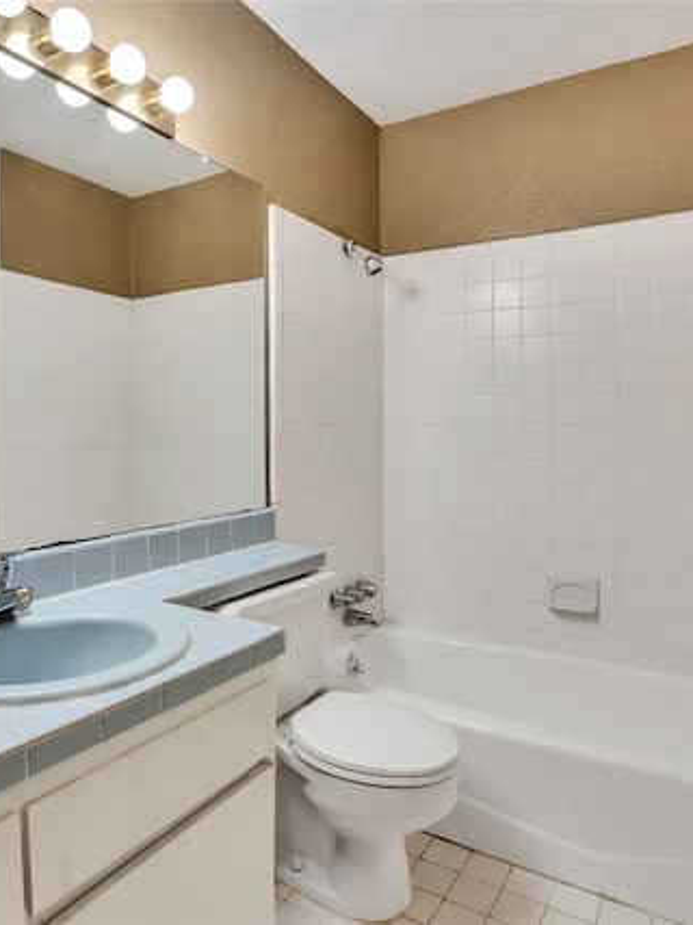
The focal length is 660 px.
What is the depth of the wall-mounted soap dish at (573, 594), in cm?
233.2
